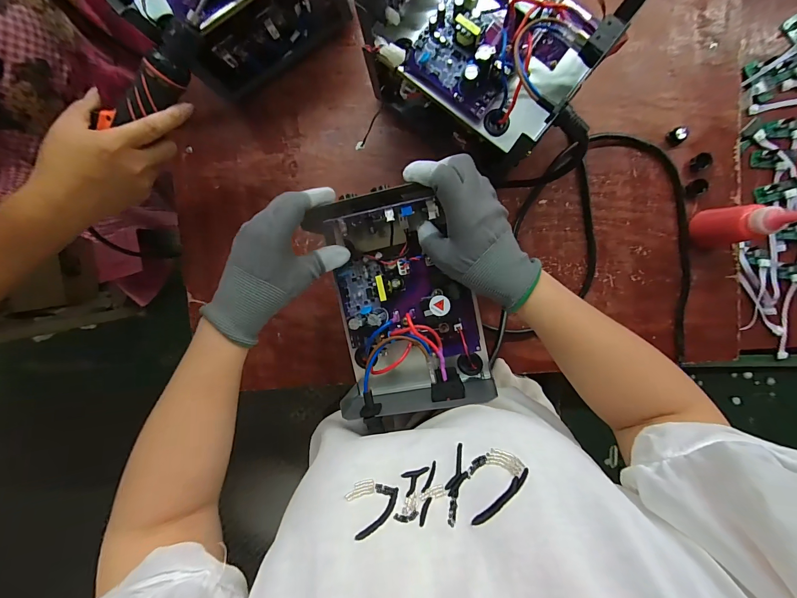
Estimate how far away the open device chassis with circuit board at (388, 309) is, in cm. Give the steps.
Edges: (348, 196), (399, 428)
Physical size: about 24.5 cm
Size in pixels = sqrt((399 - 348)^2 + (428 - 196)^2) = 238 px
Focal length: about 350 px
Depth = focal length * physical size / size in pixels = 350 * 24.5 / 238 = 36.0 cm
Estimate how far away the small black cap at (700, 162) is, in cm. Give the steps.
Edges: (688, 168), (712, 156)
Physical size: about 3.6 cm
Size in pixels = sqrt((712 - 688)^2 + (168 - 156)^2) = 27 px
Depth = focal length * physical size / size in pixels = 350 * 3.6 / 27 = 46.7 cm
